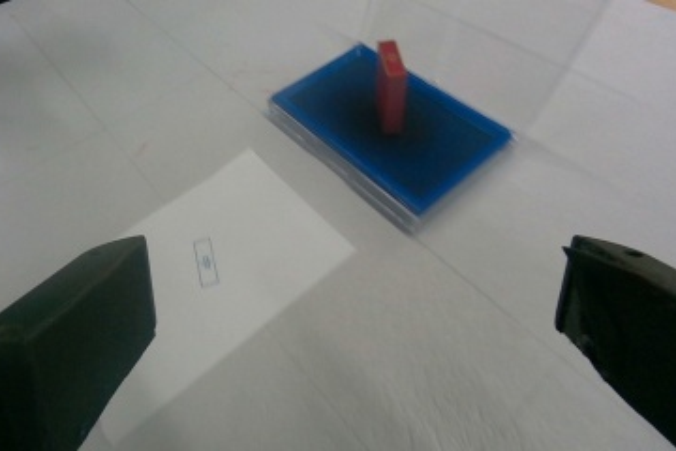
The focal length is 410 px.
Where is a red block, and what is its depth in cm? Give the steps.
Location: (393, 76)
Edge pixels: (391, 42), (391, 132)
Apparent size = 132 − 42 = 90 px
Physical size ≈ 5.0 cm
Depth = focal length × physical size ÷ apparent size = 410 × 5.0 ÷ 90 = 22.8 cm
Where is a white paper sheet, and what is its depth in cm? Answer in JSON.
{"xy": [243, 247], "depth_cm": 23.2}
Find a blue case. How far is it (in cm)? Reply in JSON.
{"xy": [404, 168], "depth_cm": 23.3}
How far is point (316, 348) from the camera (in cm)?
19.7
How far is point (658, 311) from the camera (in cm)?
6.5
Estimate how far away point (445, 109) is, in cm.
25.7
